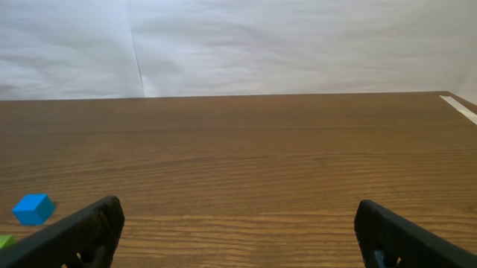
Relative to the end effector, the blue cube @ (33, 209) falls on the left.
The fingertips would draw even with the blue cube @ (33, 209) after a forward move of 13.7 cm.
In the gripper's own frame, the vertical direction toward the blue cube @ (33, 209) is down.
